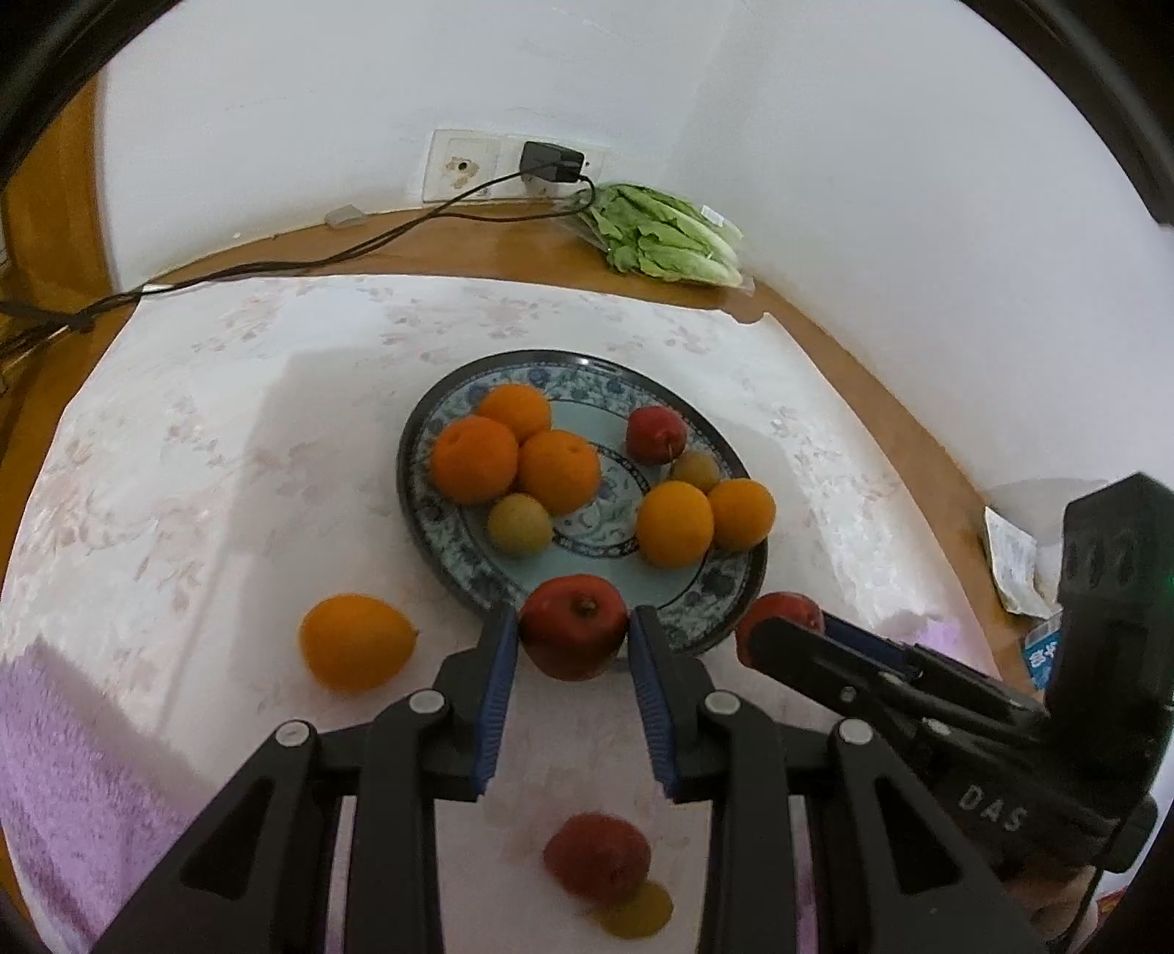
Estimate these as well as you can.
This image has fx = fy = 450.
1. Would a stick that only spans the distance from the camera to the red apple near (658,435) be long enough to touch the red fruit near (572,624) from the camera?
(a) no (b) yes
b
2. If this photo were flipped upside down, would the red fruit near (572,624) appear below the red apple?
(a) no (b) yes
a
